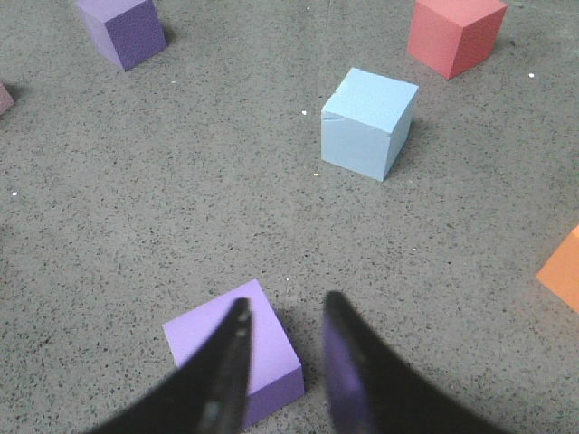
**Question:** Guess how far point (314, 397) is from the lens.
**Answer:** roughly 28.9 centimeters

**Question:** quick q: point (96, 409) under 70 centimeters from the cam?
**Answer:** yes

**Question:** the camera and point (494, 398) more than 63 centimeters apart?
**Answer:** no

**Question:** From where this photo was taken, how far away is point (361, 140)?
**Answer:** roughly 36.2 centimeters

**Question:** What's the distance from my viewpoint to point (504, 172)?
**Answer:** roughly 38.5 centimeters

